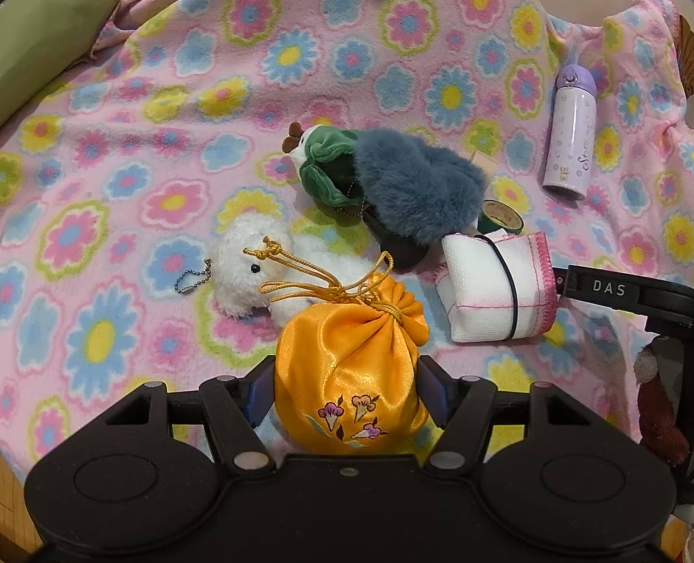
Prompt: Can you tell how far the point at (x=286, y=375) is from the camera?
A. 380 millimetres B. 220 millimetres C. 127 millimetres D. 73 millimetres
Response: C

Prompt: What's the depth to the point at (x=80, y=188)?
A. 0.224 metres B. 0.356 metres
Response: A

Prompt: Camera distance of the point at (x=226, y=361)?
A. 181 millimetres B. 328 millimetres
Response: A

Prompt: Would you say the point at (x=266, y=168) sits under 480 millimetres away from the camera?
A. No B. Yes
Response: B

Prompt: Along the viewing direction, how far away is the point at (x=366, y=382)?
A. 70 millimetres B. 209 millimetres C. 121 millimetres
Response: C

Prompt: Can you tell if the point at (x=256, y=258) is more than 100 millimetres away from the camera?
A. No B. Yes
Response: B

